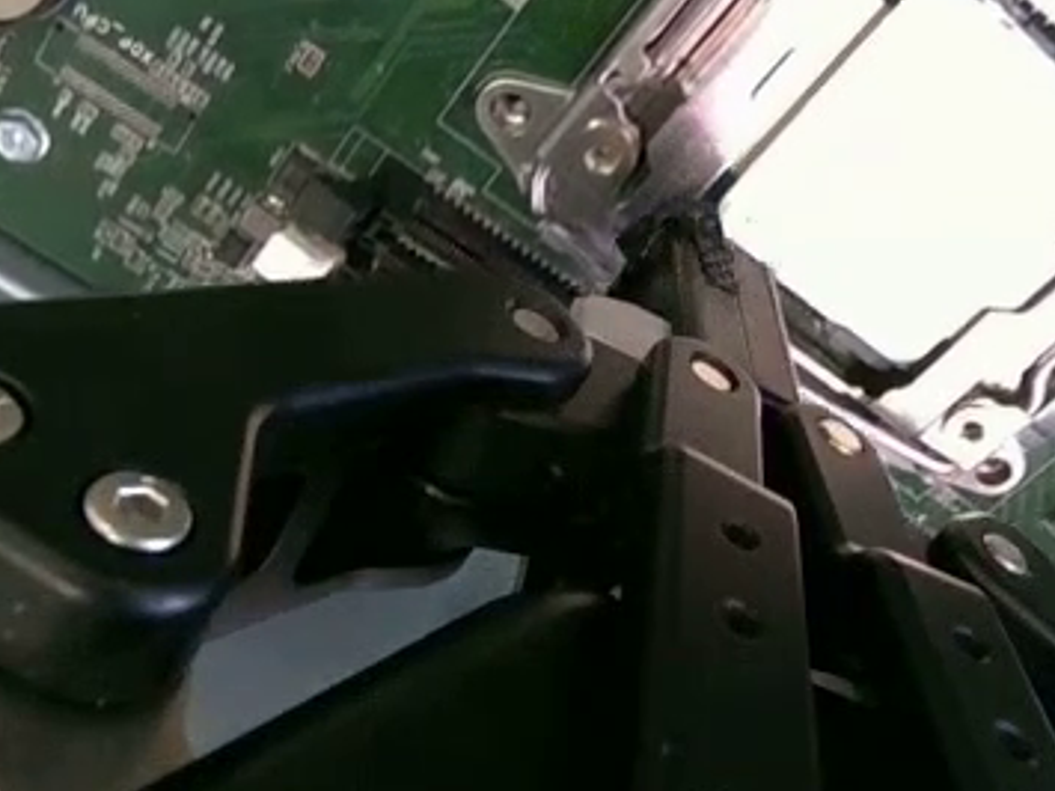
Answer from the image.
Does the cpu at <937, 156> come after or before the image centre in a right-to-left scan? Return JSON.
Answer:
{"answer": "before"}
To move the cpu at <937, 156> closer to the middle of the picture, which way would it have to go, left or right? Return JSON.
Answer:
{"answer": "left"}
